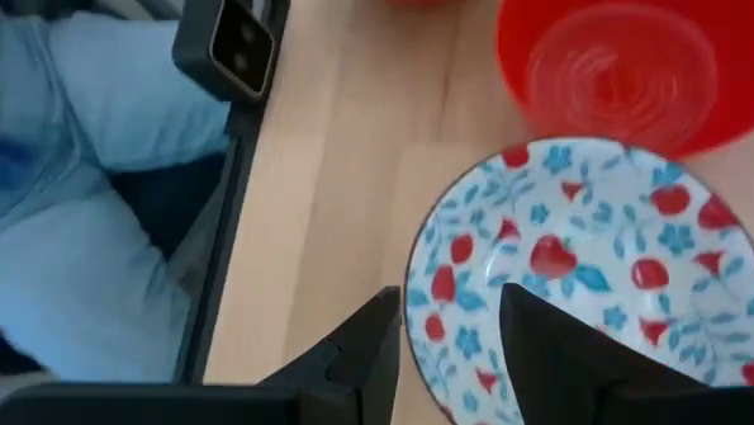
The lateral and vertical move bringing the gripper in line with the plain red mini bowl located at 660,74 is 11 cm right and 6 cm up.
The along-axis distance from the fingertips to the plain red mini bowl located at 660,74 works out to 12 cm.
